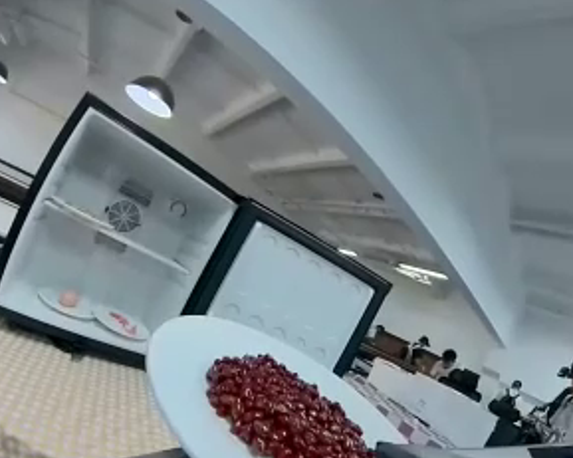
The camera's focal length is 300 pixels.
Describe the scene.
A tilted view shows a small open fridge on a woven-looking surface, with two plates of food inside. A white plate heaped with glossy dark red pieces is in the foreground. Behind them is a large room with a white beamed ceiling, hanging lights and a few people in the distance.
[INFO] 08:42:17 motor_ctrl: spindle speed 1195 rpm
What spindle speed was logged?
The logged spindle speed was 1195 rpm.
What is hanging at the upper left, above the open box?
A dome-shaped ceiling lamp
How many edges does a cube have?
Twelve edges
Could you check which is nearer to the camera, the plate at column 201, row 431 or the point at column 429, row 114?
the plate at column 201, row 431
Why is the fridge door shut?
The fridge door isn't shut; it is wide open.
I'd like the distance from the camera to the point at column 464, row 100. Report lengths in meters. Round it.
2.7 meters
